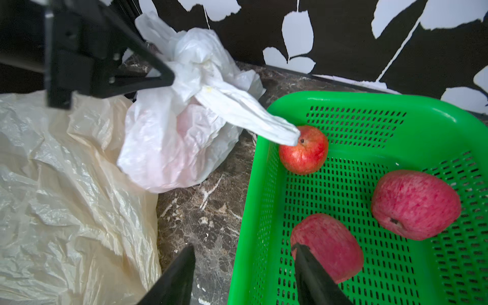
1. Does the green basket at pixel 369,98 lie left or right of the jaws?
right
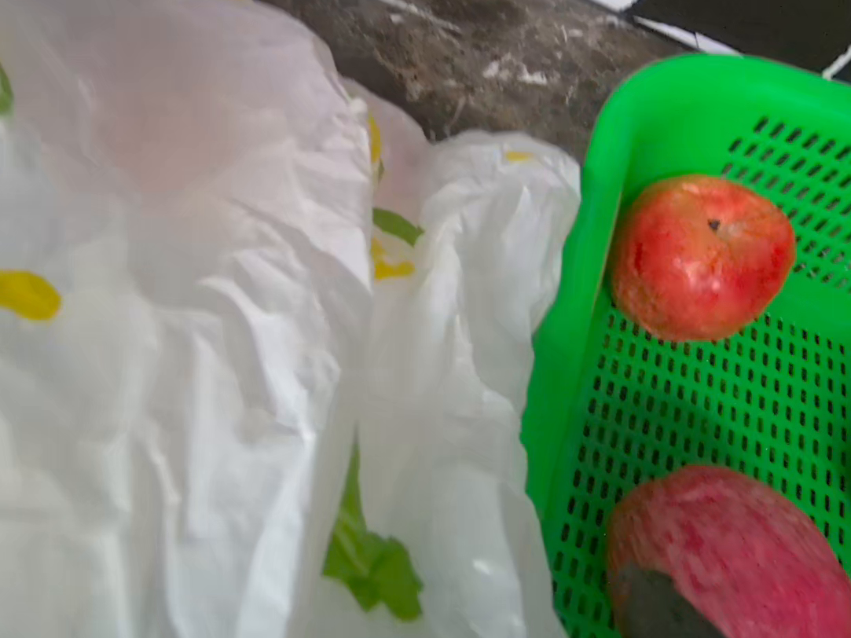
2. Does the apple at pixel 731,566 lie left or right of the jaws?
right
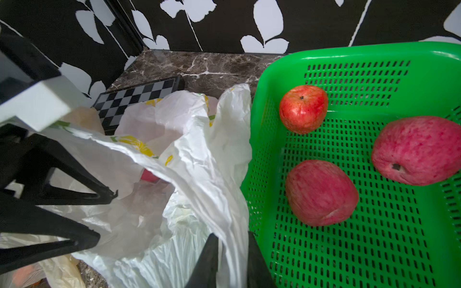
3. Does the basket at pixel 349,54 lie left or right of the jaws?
right
